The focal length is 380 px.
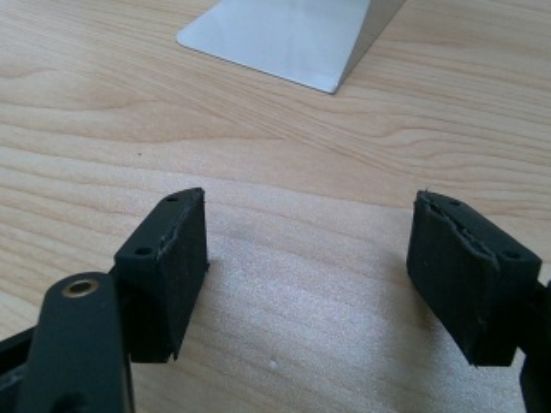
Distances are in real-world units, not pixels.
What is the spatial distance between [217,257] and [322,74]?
95 mm

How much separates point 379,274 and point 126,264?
7.0 centimetres

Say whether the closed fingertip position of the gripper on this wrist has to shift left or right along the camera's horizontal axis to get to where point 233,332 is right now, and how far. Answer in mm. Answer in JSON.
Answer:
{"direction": "left", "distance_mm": 20}

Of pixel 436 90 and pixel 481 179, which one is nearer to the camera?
pixel 481 179

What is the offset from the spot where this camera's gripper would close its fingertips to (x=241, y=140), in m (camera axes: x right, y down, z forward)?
(-0.022, -0.031, 0.024)

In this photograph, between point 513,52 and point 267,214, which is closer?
point 267,214

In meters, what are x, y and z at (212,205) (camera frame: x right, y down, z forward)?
(-0.020, 0.000, 0.119)

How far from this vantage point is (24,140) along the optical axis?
13.5 centimetres

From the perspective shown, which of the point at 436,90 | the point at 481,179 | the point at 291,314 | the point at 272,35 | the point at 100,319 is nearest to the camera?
the point at 100,319

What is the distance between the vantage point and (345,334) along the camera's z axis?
9.5 centimetres

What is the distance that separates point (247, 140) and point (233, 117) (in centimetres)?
1.4

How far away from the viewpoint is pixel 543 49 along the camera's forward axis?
6.93 inches

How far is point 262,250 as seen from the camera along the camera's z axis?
11.0 centimetres

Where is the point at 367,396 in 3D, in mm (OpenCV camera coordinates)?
(21, 44, 87)

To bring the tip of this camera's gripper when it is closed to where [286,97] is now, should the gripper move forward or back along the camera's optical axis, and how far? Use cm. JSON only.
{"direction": "forward", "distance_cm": 3.9}

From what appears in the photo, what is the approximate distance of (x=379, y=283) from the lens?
0.340ft

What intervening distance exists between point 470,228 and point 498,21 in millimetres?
173

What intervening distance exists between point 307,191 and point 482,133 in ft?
0.243

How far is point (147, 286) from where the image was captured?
64mm

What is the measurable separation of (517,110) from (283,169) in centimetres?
10.0

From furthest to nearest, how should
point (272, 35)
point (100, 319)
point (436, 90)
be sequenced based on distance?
point (272, 35) → point (436, 90) → point (100, 319)

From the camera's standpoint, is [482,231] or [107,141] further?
[107,141]

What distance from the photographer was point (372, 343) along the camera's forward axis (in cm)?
9.4

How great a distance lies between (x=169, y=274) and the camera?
6.7 centimetres

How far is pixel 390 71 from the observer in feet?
0.536

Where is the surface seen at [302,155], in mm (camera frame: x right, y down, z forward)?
(9, -18, 132)

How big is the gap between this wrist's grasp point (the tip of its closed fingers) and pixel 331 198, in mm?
15
